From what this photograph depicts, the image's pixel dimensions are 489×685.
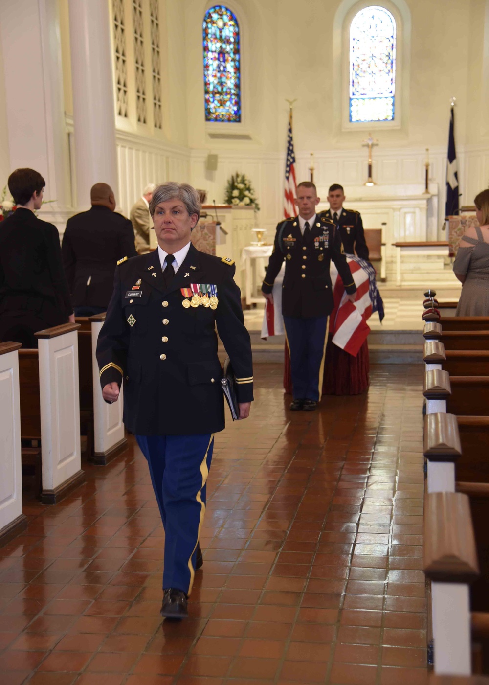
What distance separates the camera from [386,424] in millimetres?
5609

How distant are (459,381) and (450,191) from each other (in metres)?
12.1

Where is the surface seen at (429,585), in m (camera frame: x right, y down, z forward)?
(0.68, 0.90, 2.96)

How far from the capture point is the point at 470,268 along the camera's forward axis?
4.98 metres

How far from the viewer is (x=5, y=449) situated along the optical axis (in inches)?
141

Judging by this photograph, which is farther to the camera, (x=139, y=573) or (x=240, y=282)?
(x=240, y=282)

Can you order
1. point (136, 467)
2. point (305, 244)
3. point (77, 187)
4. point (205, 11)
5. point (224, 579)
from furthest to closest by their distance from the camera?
point (205, 11) → point (77, 187) → point (305, 244) → point (136, 467) → point (224, 579)

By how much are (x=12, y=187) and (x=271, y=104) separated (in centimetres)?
1189

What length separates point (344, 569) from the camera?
3.24m

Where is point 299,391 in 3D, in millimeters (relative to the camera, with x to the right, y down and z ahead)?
(422, 373, 6125)

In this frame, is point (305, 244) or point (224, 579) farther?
point (305, 244)

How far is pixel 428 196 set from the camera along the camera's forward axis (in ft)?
48.2

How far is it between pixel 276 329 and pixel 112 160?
2924 millimetres

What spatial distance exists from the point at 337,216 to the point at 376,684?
17.3 feet

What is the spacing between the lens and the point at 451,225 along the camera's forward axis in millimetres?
11875

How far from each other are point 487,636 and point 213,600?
171cm

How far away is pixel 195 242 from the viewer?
9.45 m

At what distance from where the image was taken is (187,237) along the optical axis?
112 inches

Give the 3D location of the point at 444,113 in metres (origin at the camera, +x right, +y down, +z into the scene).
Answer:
(3.79, -4.35, 15.16)

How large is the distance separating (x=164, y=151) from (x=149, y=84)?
112 cm

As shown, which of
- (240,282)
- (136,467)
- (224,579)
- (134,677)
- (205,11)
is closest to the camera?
(134,677)

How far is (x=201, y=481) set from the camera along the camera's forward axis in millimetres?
2812

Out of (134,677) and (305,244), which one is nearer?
(134,677)
